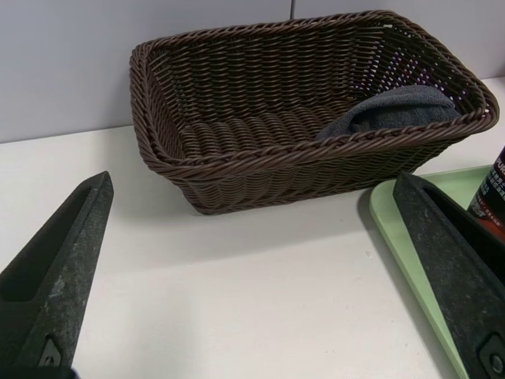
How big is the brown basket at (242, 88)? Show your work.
Actual size ≈ 29.8 cm
Opposite edges: (135, 133), (480, 81)
Size in pixels = √((480 − 135)² + (133 − 81)²) = 349 px
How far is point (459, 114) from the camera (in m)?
0.321
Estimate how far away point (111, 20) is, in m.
0.376
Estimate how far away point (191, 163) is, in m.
0.276
